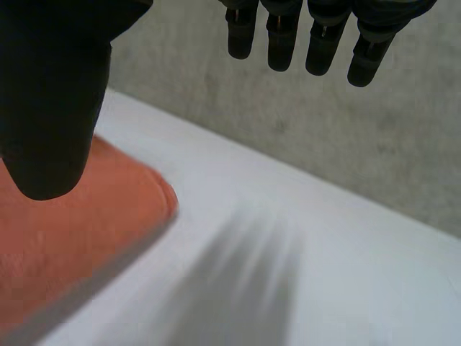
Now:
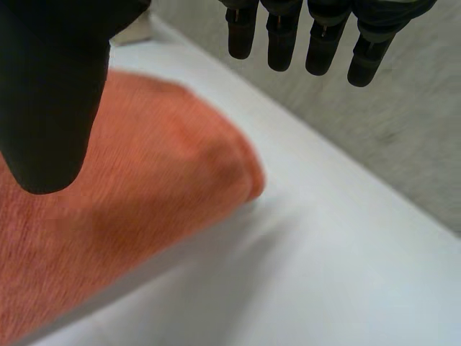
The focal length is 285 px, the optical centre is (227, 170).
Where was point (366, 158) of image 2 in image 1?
[269, 149]
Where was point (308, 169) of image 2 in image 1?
[214, 168]
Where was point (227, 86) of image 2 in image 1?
[127, 112]
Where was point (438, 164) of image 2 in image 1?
[323, 139]
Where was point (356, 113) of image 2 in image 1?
[250, 111]
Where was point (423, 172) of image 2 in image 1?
[315, 148]
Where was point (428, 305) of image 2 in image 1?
[329, 252]
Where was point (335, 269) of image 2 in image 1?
[244, 245]
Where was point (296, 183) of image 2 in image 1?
[203, 183]
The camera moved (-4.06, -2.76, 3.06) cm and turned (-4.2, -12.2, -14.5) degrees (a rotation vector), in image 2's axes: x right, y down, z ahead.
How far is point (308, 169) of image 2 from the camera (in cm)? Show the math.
Same point in image 1: (214, 168)
Lens distortion: small
With the camera's turn undone = (214, 168) rotated by (4.2, 12.2, 14.5) degrees = (278, 152)
Disparity in x = 278 - 308 = -30 px
Pixels from centre = 278 - 227 = 51 px
Depth = (focal length · move right - pixels from centre · move ahead) / disparity = (285 · (-4.06) - 51 · 3.06) / (-30) = (-1157.1 - 156.06) / (-30) = -1313.16 / (-30) = 43.8 cm
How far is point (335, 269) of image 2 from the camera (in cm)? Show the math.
Same point in image 1: (244, 245)
Lens distortion: small
With the camera's turn undone = (244, 245) rotated by (4.2, 12.2, 14.5) degrees = (288, 235)
Disparity in x = 288 - 335 = -47 px
Pixels from centre = 288 - 227 = 61 px
Depth = (focal length · move right - pixels from centre · move ahead) / disparity = (285 · (-4.06) - 61 · 3.06) / (-47) = (-1157.1 - 186.66) / (-47) = -1343.76 / (-47) = 28.6 cm
